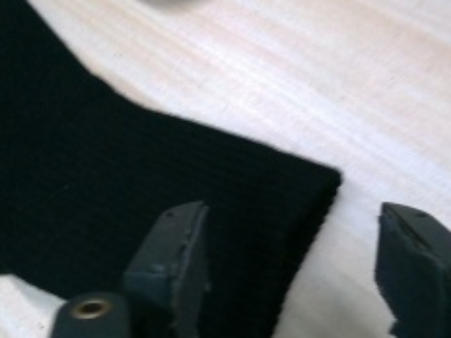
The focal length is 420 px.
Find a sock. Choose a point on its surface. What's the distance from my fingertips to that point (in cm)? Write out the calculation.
Where the fingertips would meet: pixel (289, 234), depth ≈ 11.2 cm
Sock: pixel (28, 171), depth ≈ 15.5 cm
Forward = object depth - fingertip depth = 15.5 - 11.2 = 4.3 cm
Right of the fingertips ≈ -9.3 cm
Down from the fingertips ≈ -2.0 cm
Distance = √(forward² + right² + down²) = √(4.3² + (-9.3)² + (-2.0)²) = 10.4 cm
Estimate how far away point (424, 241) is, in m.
0.079
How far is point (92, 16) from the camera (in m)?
0.185
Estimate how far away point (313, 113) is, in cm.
15.0
